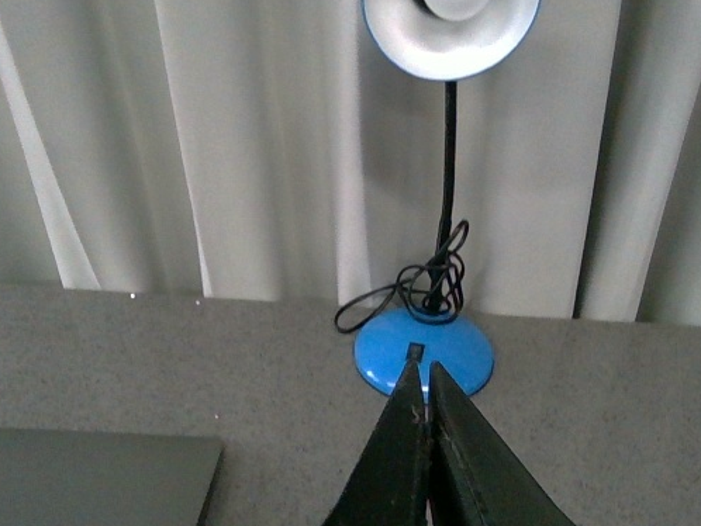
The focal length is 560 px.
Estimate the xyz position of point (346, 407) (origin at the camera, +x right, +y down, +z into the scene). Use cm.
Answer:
(-0.3, 13.1, 51.1)

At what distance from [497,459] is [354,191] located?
49.7 cm

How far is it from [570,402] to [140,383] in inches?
15.92

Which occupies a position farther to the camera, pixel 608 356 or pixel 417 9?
pixel 608 356

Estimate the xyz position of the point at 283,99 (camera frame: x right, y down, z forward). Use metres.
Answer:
(-0.068, -0.167, 0.567)

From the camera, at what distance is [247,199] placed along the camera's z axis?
1.927 ft

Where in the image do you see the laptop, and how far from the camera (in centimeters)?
(52,495), 42.1 centimeters

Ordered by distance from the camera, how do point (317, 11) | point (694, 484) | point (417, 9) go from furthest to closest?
point (317, 11), point (694, 484), point (417, 9)

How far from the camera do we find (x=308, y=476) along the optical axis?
0.45 metres

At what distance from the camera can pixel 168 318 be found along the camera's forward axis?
62.6 cm

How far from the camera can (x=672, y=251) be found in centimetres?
59.5

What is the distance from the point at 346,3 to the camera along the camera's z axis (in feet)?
1.51

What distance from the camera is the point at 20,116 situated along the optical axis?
549 mm

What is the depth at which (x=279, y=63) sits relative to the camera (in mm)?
546

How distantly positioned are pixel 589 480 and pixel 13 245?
2.235 feet

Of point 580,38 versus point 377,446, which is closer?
point 377,446

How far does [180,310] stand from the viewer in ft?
2.10

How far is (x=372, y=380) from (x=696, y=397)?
30.5cm
